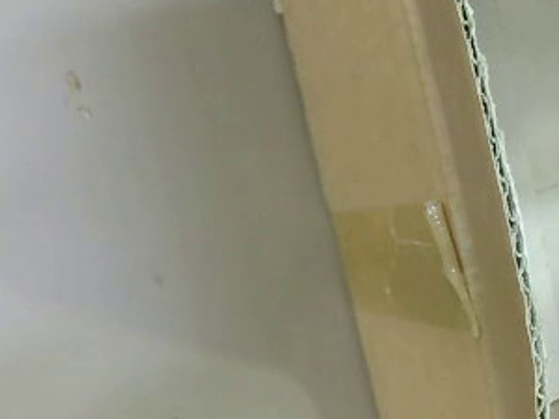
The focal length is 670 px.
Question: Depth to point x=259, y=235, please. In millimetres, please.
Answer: Depth: 307 mm.

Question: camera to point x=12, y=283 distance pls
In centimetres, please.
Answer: It's about 26.0 cm away.

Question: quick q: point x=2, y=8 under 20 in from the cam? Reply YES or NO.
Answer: YES

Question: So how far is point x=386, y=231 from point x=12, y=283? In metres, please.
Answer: Straight line: 0.155 m.

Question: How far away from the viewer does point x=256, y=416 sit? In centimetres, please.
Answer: Roughly 29.5 cm from the viewpoint.

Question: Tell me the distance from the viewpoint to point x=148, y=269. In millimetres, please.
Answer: It's about 284 mm away.

